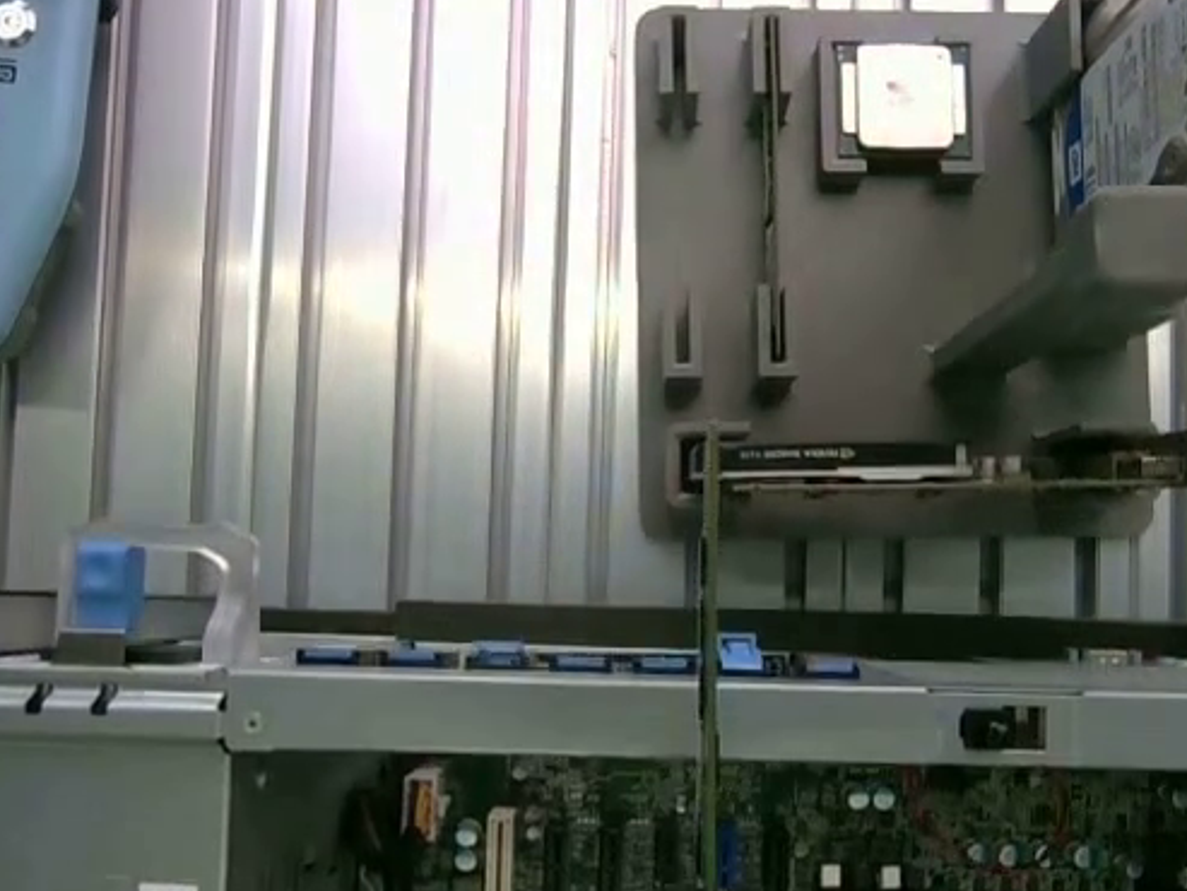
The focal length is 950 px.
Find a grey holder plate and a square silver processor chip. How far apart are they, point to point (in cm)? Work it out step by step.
Grey holder plate: pixel (892, 261), depth ≈ 38.1 cm
Square silver processor chip: pixel (908, 111), depth ≈ 37.1 cm
Offset in the image plane ≈ 5.6 cm
Depth offset = 38.1 - 37.1 = 1.0 cm
Distance = √(offset in the image plane² + depth offset²) = √(5.6² + 1.0²) = 5.7 cm
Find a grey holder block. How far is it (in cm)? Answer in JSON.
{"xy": [1128, 263], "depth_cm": 24.3}
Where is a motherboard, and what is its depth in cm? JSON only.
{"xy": [913, 882], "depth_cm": 33.9}
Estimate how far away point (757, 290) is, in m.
0.363
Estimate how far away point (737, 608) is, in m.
0.370
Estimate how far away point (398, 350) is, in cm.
38.1
